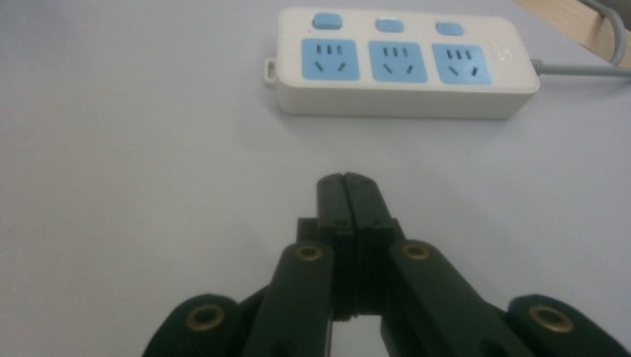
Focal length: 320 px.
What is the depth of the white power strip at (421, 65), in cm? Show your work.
Physical size ~ 17.6 cm
Endpoints: (268, 60), (533, 69)
Size in the image = sqrt((533 - 268)**2 + (69 - 60)**2) = 265 px
Distance = focal length * physical size / size in the image = 320 * 17.6 / 265 = 21.3 cm
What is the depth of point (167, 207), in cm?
18.1
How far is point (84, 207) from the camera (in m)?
0.176
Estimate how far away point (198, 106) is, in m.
0.212
